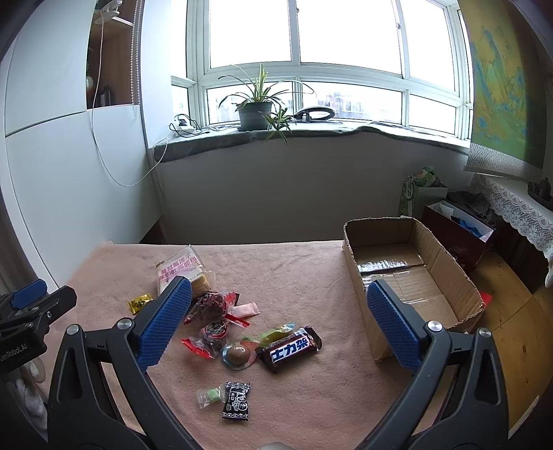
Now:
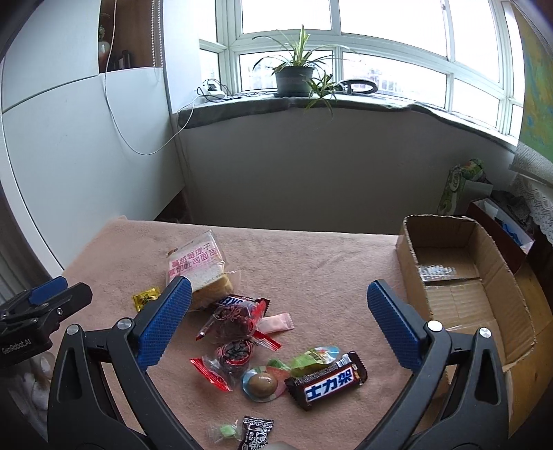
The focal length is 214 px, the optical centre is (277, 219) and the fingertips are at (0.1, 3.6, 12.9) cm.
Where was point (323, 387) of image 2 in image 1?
[285, 350]
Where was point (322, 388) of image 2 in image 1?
[284, 351]
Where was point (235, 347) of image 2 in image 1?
[214, 326]
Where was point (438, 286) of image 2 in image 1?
[381, 274]
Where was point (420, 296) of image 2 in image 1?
[359, 282]
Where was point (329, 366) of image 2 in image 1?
[288, 335]
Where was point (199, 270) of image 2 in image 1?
[183, 273]
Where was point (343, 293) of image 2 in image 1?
[297, 285]
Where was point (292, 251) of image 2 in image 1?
[256, 258]
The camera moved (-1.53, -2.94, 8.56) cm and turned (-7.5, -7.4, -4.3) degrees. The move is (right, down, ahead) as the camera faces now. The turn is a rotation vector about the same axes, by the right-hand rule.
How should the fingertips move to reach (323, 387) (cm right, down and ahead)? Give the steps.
In image 1: (285, 350)
Lens distortion: too large to triangulate
Estimated depth ≈ 15.0 cm
Right of the camera ≈ 4.3 cm
Down from the camera ≈ 15.7 cm
From the fingertips = (right, down, depth) - fingertips = (4.3, 15.7, 15.0) - (0.1, 3.6, 12.9) = (4.2, 12.1, 2.1) cm
Between the fingers? no
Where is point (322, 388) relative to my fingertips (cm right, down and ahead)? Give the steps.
In image 1: (284, 351)
Lens distortion: too large to triangulate
Estimated depth ≈ 14.9 cm
Right of the camera ≈ 4.2 cm
Down from the camera ≈ 15.8 cm
From the fingertips = (right, down, depth) - fingertips = (4.2, 15.8, 14.9) - (0.1, 3.6, 12.9) = (4.1, 12.2, 2.0) cm
Between the fingers? no
